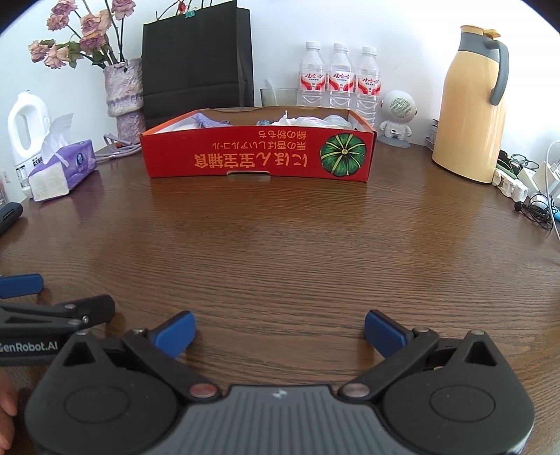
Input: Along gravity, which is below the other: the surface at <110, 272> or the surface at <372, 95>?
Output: The surface at <110, 272>.
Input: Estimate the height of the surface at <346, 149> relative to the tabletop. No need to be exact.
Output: Around 44 millimetres.
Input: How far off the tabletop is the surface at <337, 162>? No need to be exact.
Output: Around 25 millimetres.
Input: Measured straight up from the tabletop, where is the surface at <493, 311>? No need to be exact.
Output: Around 0 millimetres.
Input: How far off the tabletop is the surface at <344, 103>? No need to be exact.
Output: Around 77 millimetres.
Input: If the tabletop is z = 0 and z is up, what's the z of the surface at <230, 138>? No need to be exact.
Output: Around 54 millimetres.
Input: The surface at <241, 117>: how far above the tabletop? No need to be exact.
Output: Around 48 millimetres.
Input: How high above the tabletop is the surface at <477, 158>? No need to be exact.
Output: Around 46 millimetres.
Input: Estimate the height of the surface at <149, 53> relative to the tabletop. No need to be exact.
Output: Around 234 millimetres.
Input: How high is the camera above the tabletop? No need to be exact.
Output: Around 133 millimetres.
